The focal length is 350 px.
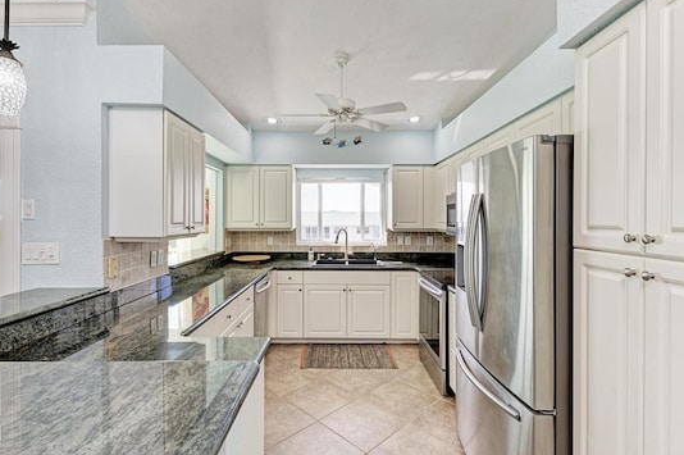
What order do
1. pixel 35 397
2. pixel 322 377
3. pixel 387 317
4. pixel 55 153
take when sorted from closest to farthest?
pixel 35 397 → pixel 55 153 → pixel 322 377 → pixel 387 317

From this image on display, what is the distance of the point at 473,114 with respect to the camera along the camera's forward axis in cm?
312

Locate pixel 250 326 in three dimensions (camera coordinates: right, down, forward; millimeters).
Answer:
(-821, 874, 3127)

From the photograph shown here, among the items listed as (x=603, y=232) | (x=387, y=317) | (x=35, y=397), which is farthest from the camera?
(x=387, y=317)

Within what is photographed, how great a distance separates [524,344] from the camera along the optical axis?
1.60 meters

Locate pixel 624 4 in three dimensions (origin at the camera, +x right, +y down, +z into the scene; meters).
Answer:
(0.96, -0.76, 1.22)

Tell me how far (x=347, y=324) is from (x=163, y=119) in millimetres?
2972

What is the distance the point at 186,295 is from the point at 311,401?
1.29m

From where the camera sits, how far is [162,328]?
1661mm

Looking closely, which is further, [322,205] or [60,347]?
[322,205]

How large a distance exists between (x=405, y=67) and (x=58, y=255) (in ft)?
8.68

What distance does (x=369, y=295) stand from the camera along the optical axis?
4099 millimetres

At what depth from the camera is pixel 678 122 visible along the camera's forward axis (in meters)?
1.05

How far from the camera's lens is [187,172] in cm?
234

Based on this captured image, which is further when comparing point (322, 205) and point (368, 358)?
point (322, 205)

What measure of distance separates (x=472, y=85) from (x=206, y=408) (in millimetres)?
3266

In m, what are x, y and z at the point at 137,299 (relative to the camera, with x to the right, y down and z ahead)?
(-1.30, 0.45, 2.20)

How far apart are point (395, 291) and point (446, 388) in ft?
4.25

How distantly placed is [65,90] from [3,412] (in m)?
1.77

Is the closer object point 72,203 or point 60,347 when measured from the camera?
point 60,347

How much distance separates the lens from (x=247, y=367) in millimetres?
982

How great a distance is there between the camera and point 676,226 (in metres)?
1.06

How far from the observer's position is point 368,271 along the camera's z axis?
13.5 ft
